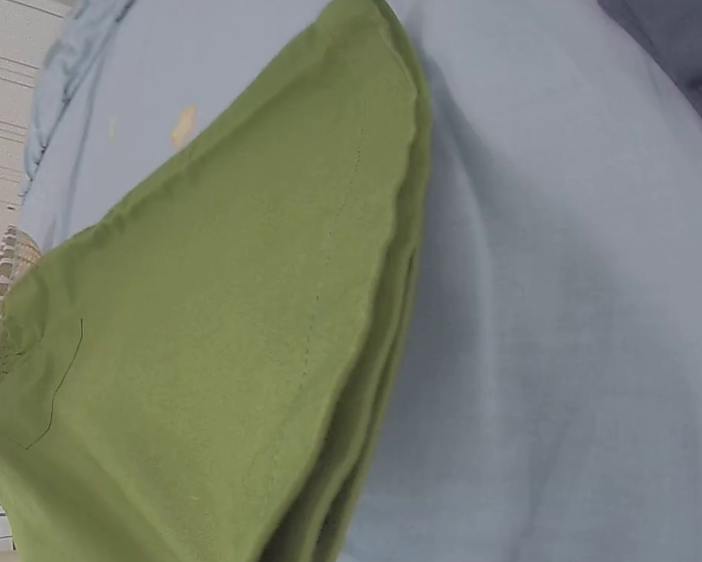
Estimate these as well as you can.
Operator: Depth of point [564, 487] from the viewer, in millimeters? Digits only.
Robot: 90
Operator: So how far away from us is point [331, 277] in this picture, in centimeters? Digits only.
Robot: 13
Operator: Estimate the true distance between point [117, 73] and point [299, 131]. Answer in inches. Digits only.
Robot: 19
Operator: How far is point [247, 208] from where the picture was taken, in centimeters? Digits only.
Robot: 17
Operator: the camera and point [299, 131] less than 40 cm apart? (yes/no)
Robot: Yes.
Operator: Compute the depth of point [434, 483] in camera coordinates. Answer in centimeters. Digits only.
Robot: 11
